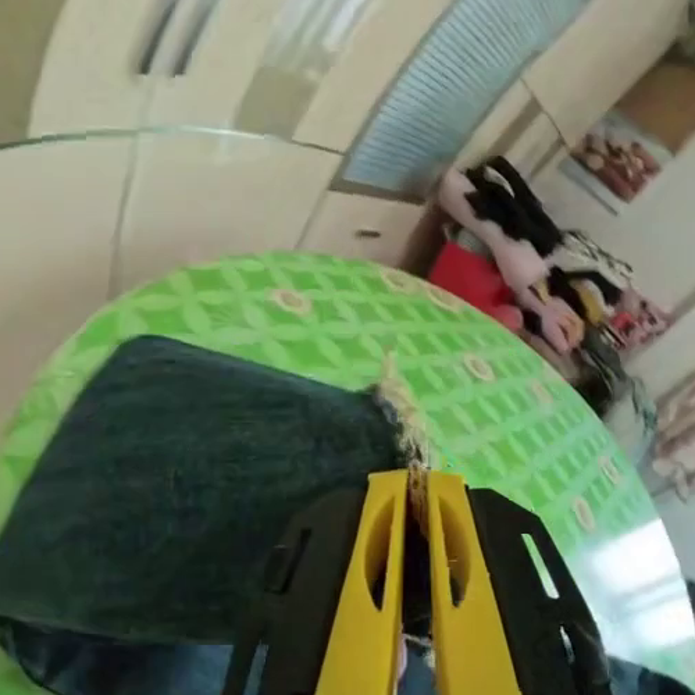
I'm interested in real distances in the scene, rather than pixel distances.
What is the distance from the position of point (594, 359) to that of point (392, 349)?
59.08 inches

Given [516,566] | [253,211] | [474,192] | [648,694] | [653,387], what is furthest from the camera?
[653,387]

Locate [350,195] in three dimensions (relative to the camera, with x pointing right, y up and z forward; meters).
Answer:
(0.001, 0.393, 1.003)

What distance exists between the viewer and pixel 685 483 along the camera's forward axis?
1.56 m

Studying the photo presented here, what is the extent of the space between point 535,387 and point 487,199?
0.68 meters

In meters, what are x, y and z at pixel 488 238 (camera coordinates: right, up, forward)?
(0.427, 0.365, 1.202)

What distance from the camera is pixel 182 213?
680 mm

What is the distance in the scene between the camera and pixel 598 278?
162.5 centimetres

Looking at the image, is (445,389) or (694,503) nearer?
(445,389)

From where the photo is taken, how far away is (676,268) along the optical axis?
5.559 feet

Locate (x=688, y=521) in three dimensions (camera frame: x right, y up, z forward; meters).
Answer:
(2.107, -0.901, 1.629)

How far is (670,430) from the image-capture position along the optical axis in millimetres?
1616

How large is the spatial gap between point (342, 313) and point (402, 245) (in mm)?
861

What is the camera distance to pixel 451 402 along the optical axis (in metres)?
0.58

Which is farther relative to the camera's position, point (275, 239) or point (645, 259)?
point (645, 259)

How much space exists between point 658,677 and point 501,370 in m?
0.63

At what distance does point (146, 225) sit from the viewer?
63.4 cm

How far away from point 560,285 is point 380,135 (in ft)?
4.00

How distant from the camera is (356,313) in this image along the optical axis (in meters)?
0.64

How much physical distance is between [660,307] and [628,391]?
0.56 metres

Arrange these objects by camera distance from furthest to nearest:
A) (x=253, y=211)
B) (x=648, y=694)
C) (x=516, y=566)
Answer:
(x=253, y=211) > (x=648, y=694) > (x=516, y=566)

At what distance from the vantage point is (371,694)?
0.158 ft
